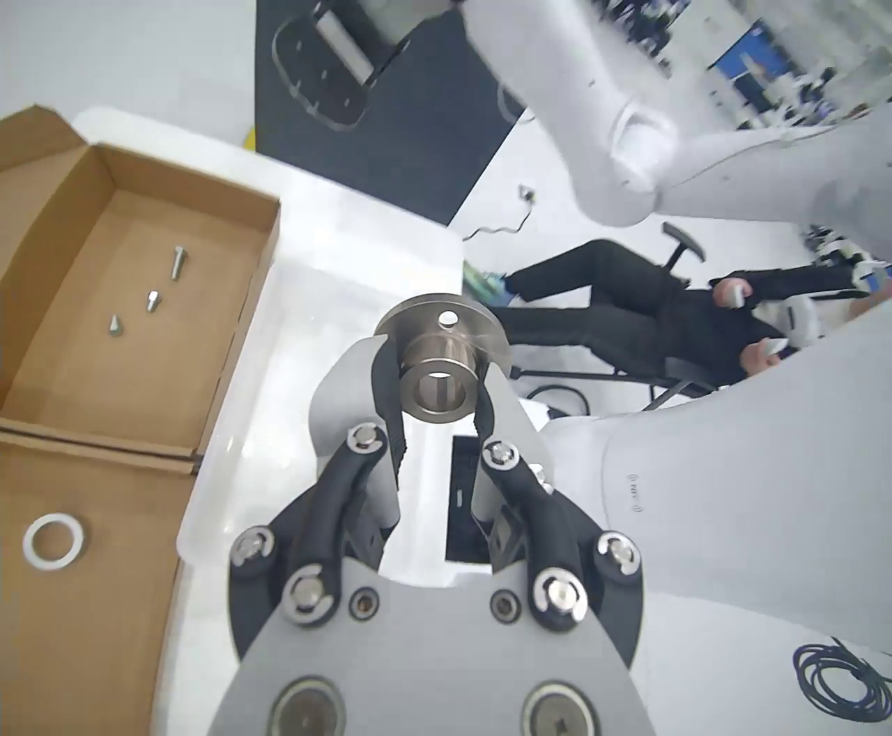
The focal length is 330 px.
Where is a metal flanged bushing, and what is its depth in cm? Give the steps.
Pixel: (444, 336)
Opposite edges: (426, 295), (469, 413)
Apparent size = √((469 - 426)² + (413 - 295)²) = 126 px
True size ≈ 5.1 cm
Depth = focal length × true size / apparent size = 330 × 5.1 / 126 = 13.4 cm
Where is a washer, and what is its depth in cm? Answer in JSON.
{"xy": [79, 535], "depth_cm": 28.0}
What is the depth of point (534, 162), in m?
2.094
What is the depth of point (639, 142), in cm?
36.4
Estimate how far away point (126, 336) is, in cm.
35.5
